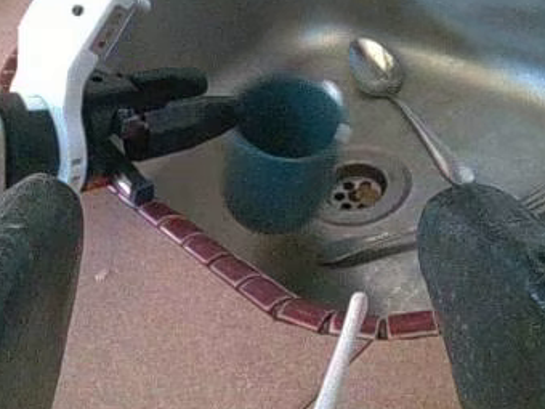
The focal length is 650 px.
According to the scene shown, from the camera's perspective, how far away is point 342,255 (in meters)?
0.475

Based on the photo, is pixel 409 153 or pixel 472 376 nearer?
pixel 472 376

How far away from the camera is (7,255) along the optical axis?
71 millimetres

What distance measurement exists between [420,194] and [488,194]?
16.02 inches

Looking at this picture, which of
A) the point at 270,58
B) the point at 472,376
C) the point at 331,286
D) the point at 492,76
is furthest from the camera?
the point at 270,58

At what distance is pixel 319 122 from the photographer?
1.353 feet

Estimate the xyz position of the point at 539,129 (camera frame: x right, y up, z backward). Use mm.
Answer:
(194, 56, -493)

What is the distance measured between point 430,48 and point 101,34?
362 millimetres

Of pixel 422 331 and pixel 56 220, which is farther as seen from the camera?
pixel 422 331

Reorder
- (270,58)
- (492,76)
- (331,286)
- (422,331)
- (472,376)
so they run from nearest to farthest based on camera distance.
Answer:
(472,376) → (422,331) → (331,286) → (492,76) → (270,58)

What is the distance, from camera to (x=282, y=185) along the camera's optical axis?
40.2cm

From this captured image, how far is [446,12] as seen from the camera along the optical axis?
52.2 centimetres

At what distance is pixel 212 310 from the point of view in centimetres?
26.7

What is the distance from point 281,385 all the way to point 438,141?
13.06 inches

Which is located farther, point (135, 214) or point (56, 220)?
point (135, 214)

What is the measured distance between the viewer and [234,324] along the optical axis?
10.26 inches

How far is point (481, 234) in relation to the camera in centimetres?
8.8

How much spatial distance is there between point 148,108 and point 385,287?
21.4 centimetres

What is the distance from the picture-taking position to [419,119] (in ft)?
1.781

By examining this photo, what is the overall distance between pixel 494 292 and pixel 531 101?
462mm

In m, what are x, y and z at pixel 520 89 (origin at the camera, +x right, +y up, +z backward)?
(0.187, 0.088, -0.510)

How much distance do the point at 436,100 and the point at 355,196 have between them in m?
0.110

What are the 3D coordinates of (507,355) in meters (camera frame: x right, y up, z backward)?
(0.028, -0.018, -0.081)
